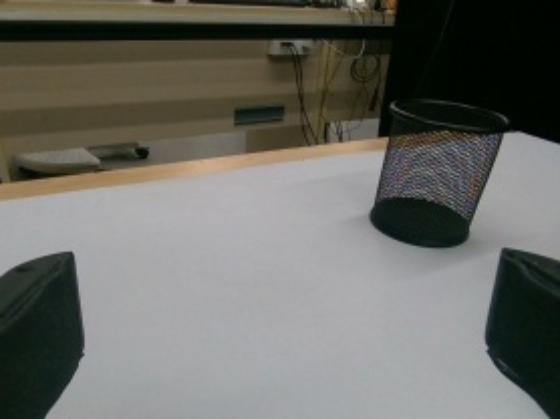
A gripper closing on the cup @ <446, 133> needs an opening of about 8 cm.
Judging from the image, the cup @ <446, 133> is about 12 cm long.
